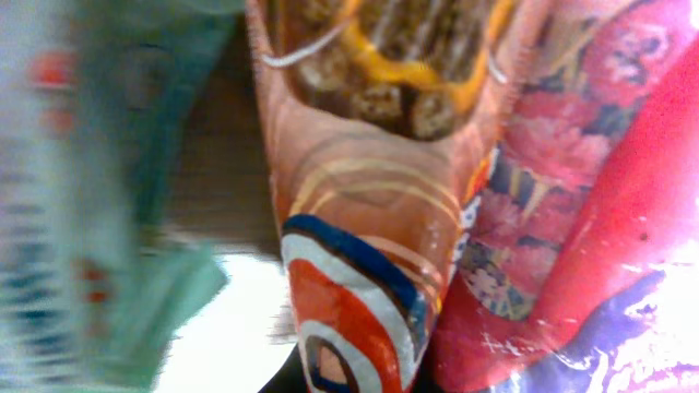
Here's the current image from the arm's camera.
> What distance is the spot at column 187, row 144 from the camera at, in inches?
3.2in.
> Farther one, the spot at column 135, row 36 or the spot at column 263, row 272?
The spot at column 263, row 272.
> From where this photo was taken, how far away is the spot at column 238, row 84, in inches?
3.1in.
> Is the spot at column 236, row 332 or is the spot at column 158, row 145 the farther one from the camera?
The spot at column 236, row 332.
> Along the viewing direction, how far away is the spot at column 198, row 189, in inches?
3.4in.
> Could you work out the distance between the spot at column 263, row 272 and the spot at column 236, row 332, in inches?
0.9in.
